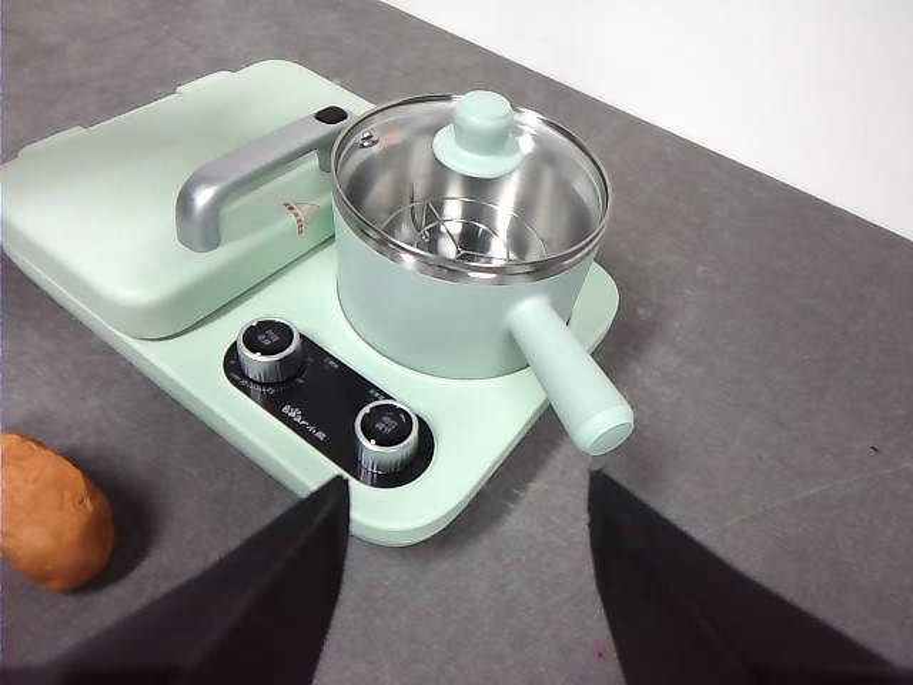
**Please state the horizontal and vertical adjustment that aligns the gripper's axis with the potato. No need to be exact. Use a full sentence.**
The lateral and vertical move bringing the gripper in line with the potato is 19 cm to the left and 12 cm down.

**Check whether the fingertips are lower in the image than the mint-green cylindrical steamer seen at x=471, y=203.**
Yes.

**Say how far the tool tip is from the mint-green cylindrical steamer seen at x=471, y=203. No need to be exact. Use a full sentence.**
Distance from the claw tips to the mint-green cylindrical steamer is estimated at 26 cm.

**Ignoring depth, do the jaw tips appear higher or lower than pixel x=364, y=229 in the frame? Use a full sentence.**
In the frame, the jaw tips appear lower than pixel x=364, y=229.

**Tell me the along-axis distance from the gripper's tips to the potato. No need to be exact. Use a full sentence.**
Depth-wise, along the approach, the potato lies in front of the fingers by 15 cm.

